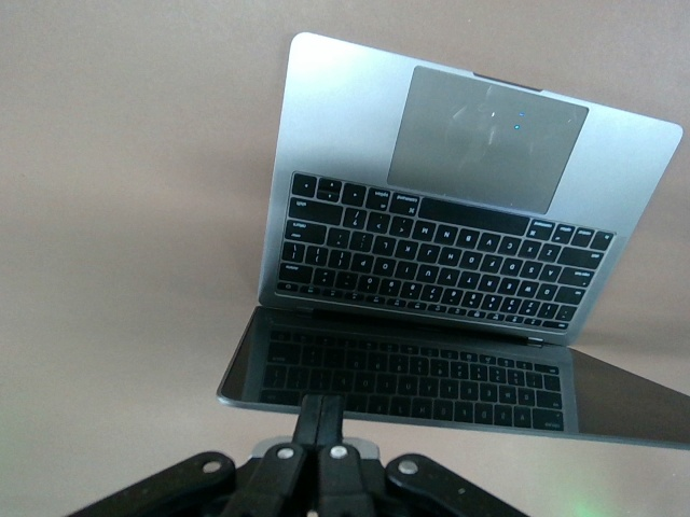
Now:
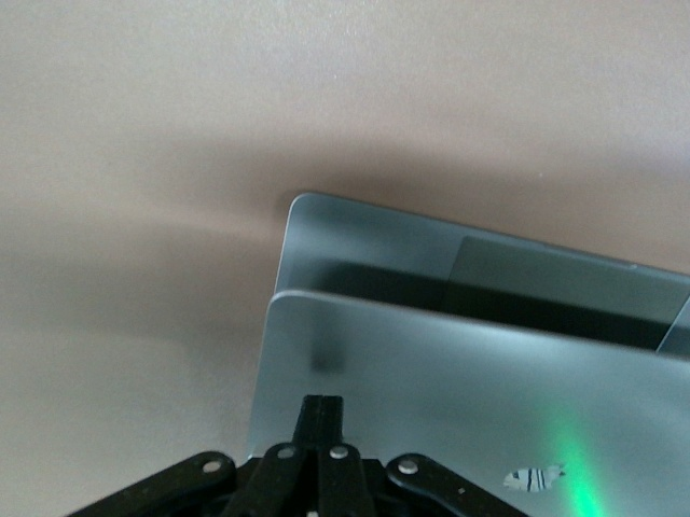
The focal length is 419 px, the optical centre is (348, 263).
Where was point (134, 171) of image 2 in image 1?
[179, 20]
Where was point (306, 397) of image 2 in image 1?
on the gripper
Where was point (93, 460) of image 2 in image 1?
[148, 267]
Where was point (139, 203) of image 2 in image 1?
[183, 45]
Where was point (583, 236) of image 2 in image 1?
[503, 71]
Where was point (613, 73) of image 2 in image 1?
out of view
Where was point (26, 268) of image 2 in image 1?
[102, 100]
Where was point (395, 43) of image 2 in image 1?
out of view
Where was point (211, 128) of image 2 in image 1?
out of view
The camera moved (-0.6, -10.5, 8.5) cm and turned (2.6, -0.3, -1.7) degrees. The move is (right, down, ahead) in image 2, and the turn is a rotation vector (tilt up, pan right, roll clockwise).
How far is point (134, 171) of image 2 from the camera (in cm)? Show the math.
Match in image 1: (179, 20)
Lens distortion: small
Without the rotation = (179, 20) rotated by (-2.6, 0.3, 1.7) degrees = (193, 41)
Parallax in y = 41 - 171 = -130 px
Pixels from centre = 41 - 263 = -222 px
Depth = (focal length · move down - pixels from centre · move ahead) / parallax = (419 · (-10.5) - (-222) · 8.5) / (-130) = (-4399.5 - (-1887)) / (-130) = -2512.5 / (-130) = 19.3 cm
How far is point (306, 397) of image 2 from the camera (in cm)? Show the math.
Match in image 1: it moves with the camera, so can't triangulate
Depth ≈ 15.7 cm
